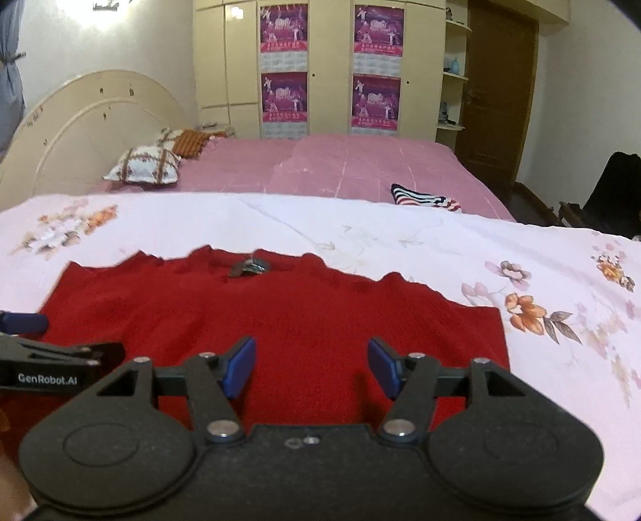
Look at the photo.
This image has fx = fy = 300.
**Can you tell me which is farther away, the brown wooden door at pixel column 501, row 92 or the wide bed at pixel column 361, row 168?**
the brown wooden door

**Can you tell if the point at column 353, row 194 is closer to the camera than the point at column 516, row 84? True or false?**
true

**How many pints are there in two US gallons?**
16 pints

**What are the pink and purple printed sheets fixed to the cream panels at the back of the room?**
Calendars or posters

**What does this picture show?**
A bedroom seen past a black gripper, with a red cloth lying on a white floral sheet and a pink-covered bed, cushions and cream cupboards behind.

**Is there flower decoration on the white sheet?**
Yes, it has flowers on it.

